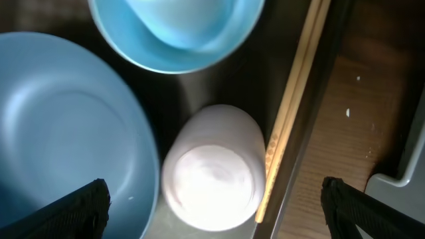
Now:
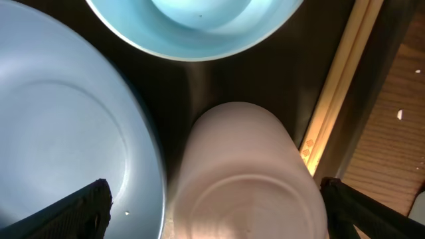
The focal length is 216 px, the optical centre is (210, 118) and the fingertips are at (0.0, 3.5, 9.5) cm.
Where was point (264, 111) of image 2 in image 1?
[239, 110]
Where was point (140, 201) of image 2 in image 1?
[139, 191]
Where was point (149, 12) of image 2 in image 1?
[149, 38]
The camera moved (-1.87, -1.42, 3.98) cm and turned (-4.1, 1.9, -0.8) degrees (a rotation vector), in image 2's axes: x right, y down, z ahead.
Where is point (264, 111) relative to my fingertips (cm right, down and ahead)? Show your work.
Match in image 1: (239, 110)
Lens distortion: small
Without the rotation = (239, 110) rotated by (4.1, -1.9, 0.8) degrees = (232, 95)
Shift in x = 232 − 264 = -32 px
Pixels from centre = 232 − 210 = 22 px
Depth = (focal length × move right − pixels from centre × move ahead) ÷ shift = (216 × (-1.87) − 22 × 3.98) ÷ (-32) = (-403.92 − 87.56) ÷ (-32) = -491.48 ÷ (-32) = 15.4 cm
Right of the camera = (x − centre x) × depth ÷ focal length = (264 − 210) × 15.4 ÷ 216 = 3.9 cm
Down from the camera = (y − centre y) × depth ÷ focal length = (111 − 118) × 15.4 ÷ 216 = -0.5 cm
From the fingertips = (right, down, depth) − fingertips = (3.9, -0.5, 15.4) − (0.0, 3.5, 9.5) = (3.9, -4.0, 5.9) cm
Between the fingers? no
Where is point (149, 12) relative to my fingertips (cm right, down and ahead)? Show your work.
Match in image 1: (149, 38)
Lens distortion: small
Without the rotation = (149, 38) rotated by (4.1, -1.9, 0.8) degrees = (140, 18)
Shift in x = 140 − 149 = -9 px, too small to triangulate
Depth ≈ 13.9 cm
Right of the camera = (x − centre x) × depth ÷ focal length = (149 − 210) × 13.9 ÷ 216 = -3.9 cm
Down from the camera = (y − centre y) × depth ÷ focal length = (12 − 118) × 13.9 ÷ 216 = -6.8 cm
From the fingertips = (right, down, depth) − fingertips = (-3.9, -6.8, 13.9) − (0.0, 3.5, 9.5) = (-3.9, -10.3, 4.4) cm
Between the fingers? no
